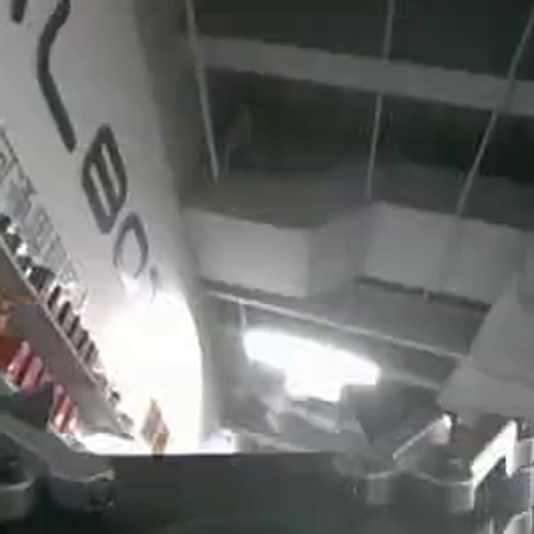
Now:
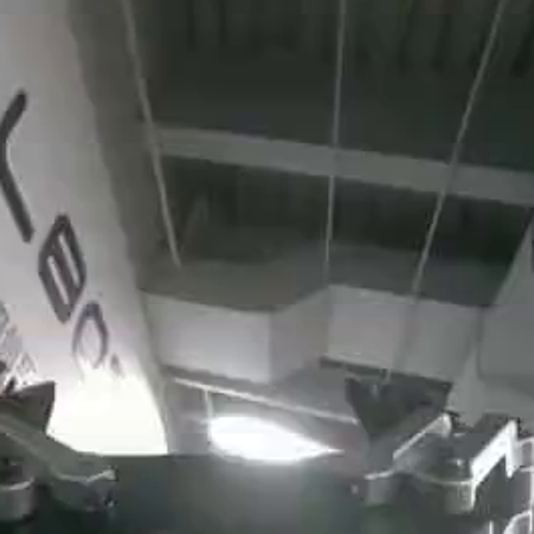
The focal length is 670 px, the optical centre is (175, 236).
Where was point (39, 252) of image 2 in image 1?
[82, 163]
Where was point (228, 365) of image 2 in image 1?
[265, 280]
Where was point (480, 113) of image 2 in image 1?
out of view
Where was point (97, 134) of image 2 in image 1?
[141, 43]
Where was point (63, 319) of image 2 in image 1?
[105, 230]
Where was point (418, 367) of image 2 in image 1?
[457, 288]
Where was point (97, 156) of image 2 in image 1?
[141, 66]
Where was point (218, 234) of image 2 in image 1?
[260, 149]
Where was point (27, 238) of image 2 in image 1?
[70, 148]
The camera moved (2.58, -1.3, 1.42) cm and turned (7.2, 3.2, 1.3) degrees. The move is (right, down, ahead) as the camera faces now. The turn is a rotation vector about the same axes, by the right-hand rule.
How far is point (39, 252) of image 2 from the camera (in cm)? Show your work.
In image 1: (82, 163)
Lens distortion: small
Without the rotation = (82, 163) rotated by (-7.2, -3.2, -1.3) degrees = (43, 250)
Shift in x = 43 - 39 = 4 px, too small to triangulate
Depth ≈ 371.7 cm
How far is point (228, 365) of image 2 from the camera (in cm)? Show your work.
In image 1: (265, 280)
Lens distortion: small
Without the rotation = (265, 280) rotated by (-7.2, -3.2, -1.3) degrees = (230, 364)
Shift in x = 230 - 228 = 2 px, too small to triangulate
Depth ≈ 603.1 cm
